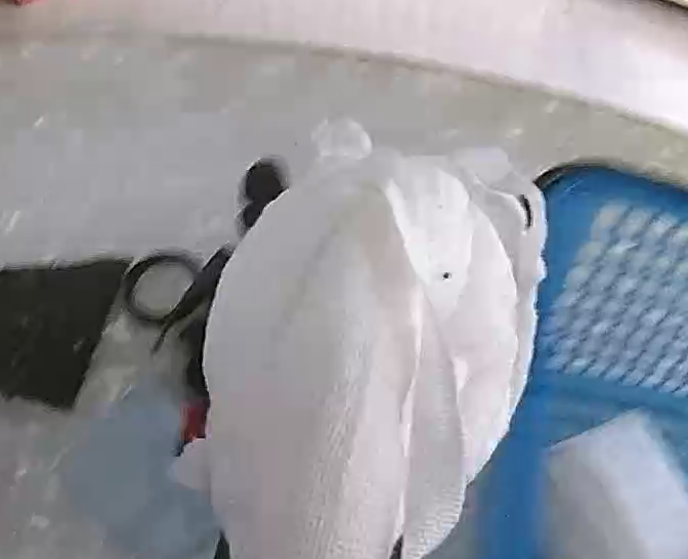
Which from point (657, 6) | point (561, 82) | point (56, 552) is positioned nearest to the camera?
point (56, 552)

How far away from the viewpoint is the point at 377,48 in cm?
119.0

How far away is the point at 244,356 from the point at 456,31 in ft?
4.204

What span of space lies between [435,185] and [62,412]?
25.6cm

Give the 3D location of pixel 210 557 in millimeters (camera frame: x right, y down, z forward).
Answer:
(-60, 124, 259)

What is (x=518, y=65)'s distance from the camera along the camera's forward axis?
1187 millimetres

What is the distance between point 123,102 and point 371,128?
183 mm

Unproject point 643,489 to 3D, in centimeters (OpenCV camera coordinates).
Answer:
(11.0, 7.2, 20.1)

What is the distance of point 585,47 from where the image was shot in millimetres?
1244

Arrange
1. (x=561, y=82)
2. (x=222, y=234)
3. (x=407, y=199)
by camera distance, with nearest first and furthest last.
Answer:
(x=407, y=199) → (x=222, y=234) → (x=561, y=82)

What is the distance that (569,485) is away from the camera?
0.221 m

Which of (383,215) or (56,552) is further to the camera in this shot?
(56,552)

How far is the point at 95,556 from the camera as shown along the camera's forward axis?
255mm

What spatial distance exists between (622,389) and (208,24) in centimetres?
118.9

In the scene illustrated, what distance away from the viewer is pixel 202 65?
0.460m

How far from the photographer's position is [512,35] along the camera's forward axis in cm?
124.4

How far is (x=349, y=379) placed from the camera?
0.092 metres

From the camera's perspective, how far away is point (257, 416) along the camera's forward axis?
98 mm

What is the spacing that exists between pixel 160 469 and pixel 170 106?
0.878 feet

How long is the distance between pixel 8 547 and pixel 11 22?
4.776ft

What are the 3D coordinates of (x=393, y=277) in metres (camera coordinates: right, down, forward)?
(0.008, 0.000, 0.100)

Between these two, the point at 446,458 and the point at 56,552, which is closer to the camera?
the point at 446,458

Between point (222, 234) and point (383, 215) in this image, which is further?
point (222, 234)
